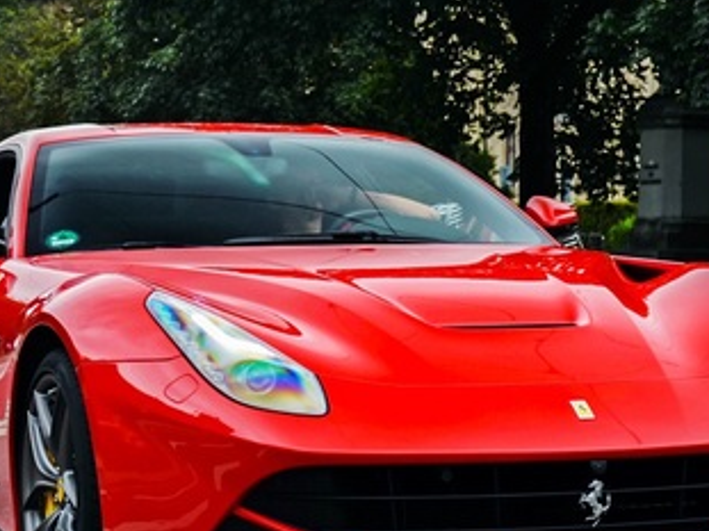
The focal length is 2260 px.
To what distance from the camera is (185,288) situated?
5.51 m

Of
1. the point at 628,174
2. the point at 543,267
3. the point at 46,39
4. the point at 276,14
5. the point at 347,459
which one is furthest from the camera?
the point at 46,39

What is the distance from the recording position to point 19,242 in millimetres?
6465

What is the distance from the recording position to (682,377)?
5253 mm

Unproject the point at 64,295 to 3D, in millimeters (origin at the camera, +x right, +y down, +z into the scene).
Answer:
(-733, 75, 5698)

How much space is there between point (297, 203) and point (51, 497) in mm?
1357

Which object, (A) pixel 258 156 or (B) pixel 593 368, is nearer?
(B) pixel 593 368

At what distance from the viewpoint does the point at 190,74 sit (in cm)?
3884

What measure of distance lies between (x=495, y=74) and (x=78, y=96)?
1839 centimetres

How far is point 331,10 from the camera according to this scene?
34.1m

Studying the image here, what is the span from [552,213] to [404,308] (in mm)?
1587

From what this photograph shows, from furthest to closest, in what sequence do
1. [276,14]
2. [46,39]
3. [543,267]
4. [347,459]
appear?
[46,39], [276,14], [543,267], [347,459]

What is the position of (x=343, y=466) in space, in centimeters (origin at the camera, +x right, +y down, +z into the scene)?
(-2, 44, 491)

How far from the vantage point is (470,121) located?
138ft

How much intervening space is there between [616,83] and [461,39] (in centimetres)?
417

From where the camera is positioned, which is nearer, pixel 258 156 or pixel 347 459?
pixel 347 459

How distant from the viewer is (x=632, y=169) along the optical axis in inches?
1638

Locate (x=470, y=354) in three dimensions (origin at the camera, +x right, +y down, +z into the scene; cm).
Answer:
(26, 20, 518)

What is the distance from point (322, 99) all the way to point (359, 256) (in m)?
40.3

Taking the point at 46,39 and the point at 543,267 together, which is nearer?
the point at 543,267

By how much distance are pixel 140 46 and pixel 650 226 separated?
1203 cm

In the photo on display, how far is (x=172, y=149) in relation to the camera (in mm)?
6792

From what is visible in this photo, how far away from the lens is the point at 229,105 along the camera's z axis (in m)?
36.4
